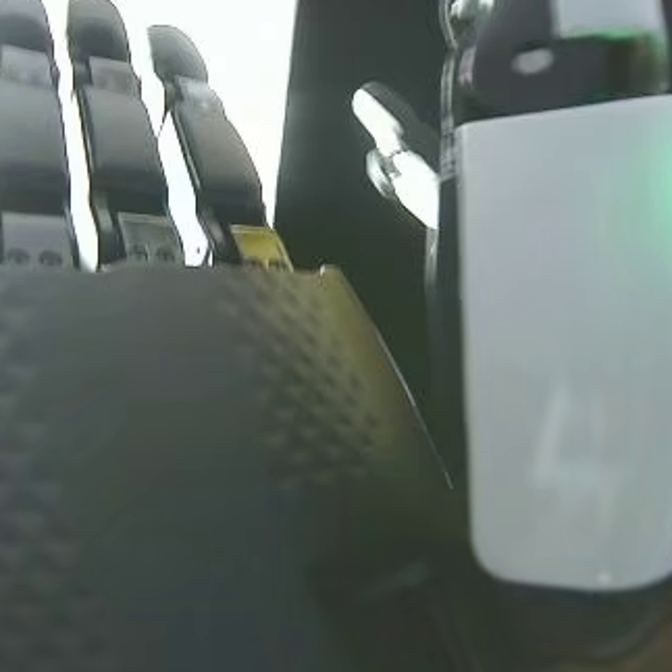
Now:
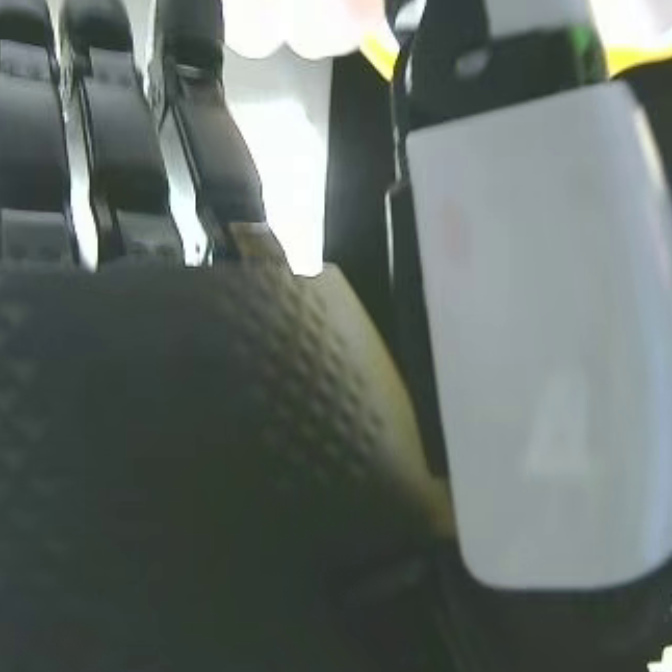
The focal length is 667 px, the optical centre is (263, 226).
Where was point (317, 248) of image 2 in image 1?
[278, 67]
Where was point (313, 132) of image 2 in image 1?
out of view
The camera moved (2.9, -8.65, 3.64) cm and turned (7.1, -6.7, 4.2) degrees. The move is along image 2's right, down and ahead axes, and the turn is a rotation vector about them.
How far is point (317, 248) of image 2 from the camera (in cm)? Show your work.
In image 1: (278, 67)
Lens distortion: small
With the camera's turn undone = (278, 67) rotated by (-7.1, 6.7, -4.2) degrees = (347, 148)
Parallax in y = 148 - 248 = -100 px
Pixels from centre = 148 - 226 = -78 px
Depth = (focal length · move down - pixels from centre · move ahead) / parallax = (667 · (-8.65) - (-78) · 3.64) / (-100) = (-5769.55 - (-283.92)) / (-100) = -5485.63 / (-100) = 54.9 cm
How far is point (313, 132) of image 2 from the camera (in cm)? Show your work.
In image 1: out of view, so can't triangulate
Depth by eye ≈ 53.1 cm
